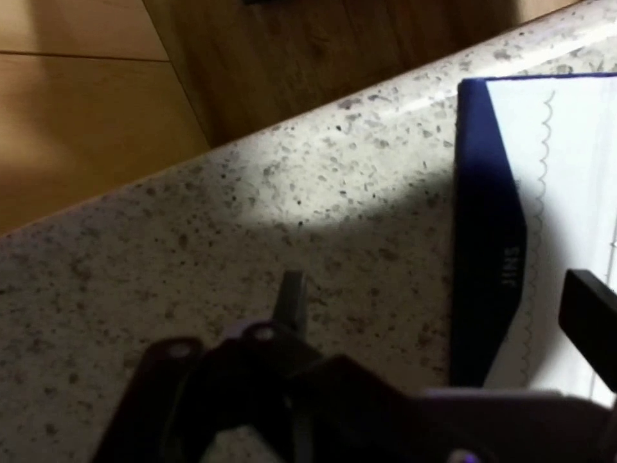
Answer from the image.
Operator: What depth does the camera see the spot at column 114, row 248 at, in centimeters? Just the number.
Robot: 24
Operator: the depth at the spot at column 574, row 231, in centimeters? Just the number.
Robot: 21
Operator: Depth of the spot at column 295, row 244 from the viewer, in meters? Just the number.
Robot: 0.23
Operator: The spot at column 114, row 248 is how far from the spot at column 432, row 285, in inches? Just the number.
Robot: 6
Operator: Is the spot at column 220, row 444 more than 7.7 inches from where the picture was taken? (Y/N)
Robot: Y
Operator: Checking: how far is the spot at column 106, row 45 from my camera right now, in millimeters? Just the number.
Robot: 862
